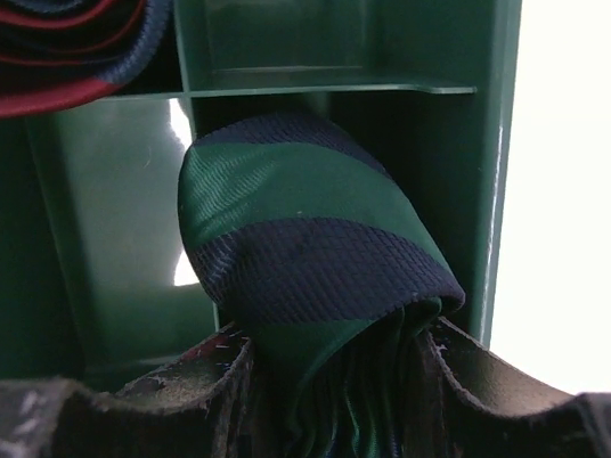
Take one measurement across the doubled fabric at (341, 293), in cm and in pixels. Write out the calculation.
Actual size ~ 4.5 cm
Opposite edges: (247, 333), (440, 253)
Size in pixels = sqrt((440 - 247)**2 + (333 - 253)**2) = 209 px
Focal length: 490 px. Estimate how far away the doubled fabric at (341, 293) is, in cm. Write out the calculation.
Distance from the camera = focal length * actual size / size in pixels = 490 * 4.5 / 209 = 10.6 cm
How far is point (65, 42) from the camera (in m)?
0.10
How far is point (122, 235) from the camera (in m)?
0.17
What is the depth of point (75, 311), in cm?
18.2
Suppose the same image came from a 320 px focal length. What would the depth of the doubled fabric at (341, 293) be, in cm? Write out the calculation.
Distance from the camera = focal length * actual size / size in pixels = 320 * 4.5 / 209 = 6.9 cm
